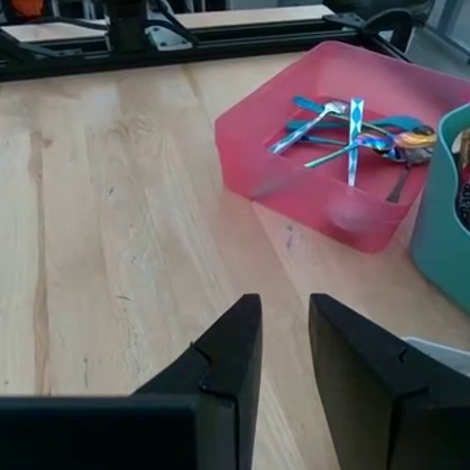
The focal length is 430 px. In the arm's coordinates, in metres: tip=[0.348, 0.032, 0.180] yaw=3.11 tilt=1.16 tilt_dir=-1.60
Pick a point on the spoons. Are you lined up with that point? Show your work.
Spoons: at (353, 131)
Where the gripper would land if lowered straight down: below the picture
Offset right in the picture ≈ 0.109 m
Offset up in the picture ≈ 0.352 m
Picture right, in the arm's axes = (cos(yaw), sin(yaw)) = (cos(3.11), sin(3.11)) = (-1.000, 0.032)
Picture up, in the arm's axes = (-sin(yaw), cos(yaw)) = (-0.032, -1.000)
Move = offset right × picture right + offset up × picture up = 0.109 × (-1.000, 0.032) + 0.352 × (-0.032, -1.000) = (-0.120, -0.349) m
Goal = tip + move = (0.348, 0.032) + (-0.120, -0.349) = (0.228, -0.317) m
Length of the move = √((-0.120)² + (-0.349)²) = 0.369 m
Lined up (within 0.02 m)? 0.369 ≥ 0.02, so no
